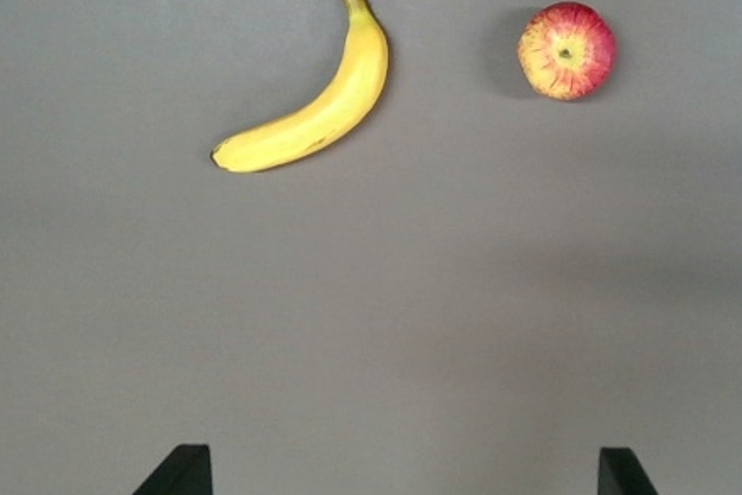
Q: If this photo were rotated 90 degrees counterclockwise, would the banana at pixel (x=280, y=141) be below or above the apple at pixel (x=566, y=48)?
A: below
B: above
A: A
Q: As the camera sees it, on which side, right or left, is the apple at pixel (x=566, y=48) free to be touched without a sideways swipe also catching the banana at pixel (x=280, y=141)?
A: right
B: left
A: A
